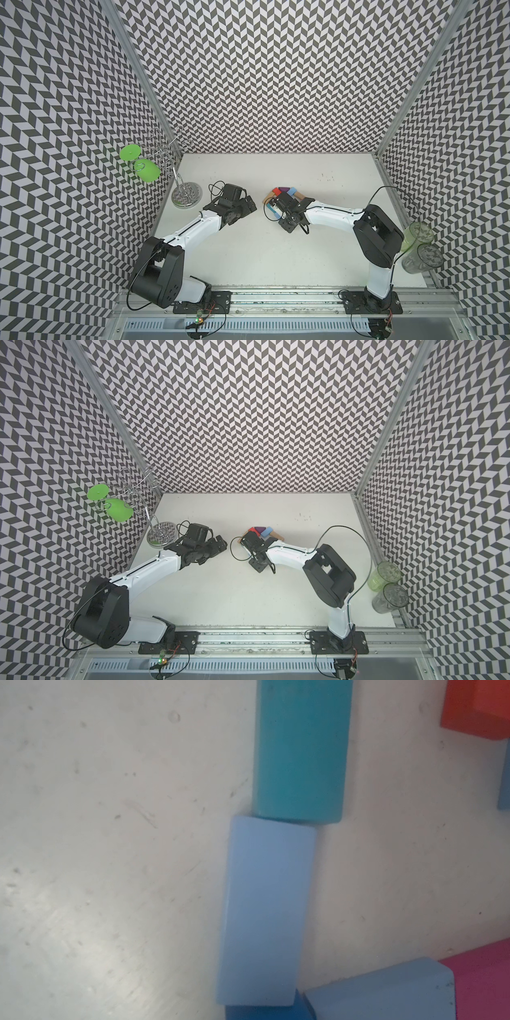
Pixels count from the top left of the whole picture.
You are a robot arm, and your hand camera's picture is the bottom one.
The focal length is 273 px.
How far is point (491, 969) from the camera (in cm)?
10.8
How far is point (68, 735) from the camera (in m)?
0.082
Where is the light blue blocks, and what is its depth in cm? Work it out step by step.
Location: (263, 911)
Edges: (257, 1006), (274, 821)
Size in the image = sqrt((274 - 257)^2 + (1006 - 821)^2) = 186 px
Actual size ≈ 5.7 cm
Depth = focal length * actual size / size in the image = 273 * 5.7 / 186 = 8.4 cm
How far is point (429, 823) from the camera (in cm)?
11.2
